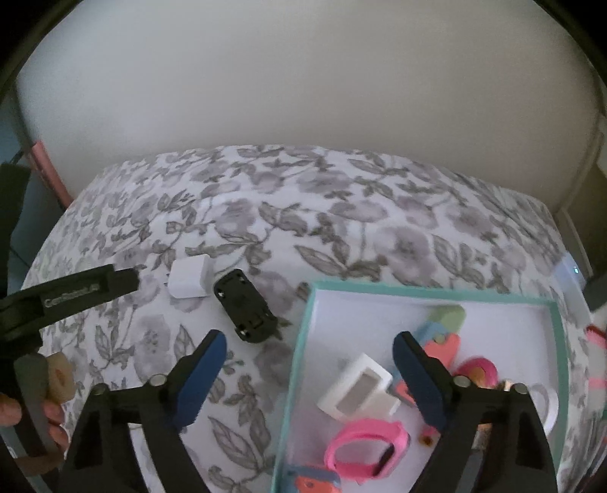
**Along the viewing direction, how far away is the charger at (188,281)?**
~212 mm.

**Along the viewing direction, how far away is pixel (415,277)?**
~224 mm.

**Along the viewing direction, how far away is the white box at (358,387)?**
~146 mm.

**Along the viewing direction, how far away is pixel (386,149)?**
~374 mm.

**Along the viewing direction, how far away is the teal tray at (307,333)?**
~182 mm.

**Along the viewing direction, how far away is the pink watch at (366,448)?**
~140 mm.

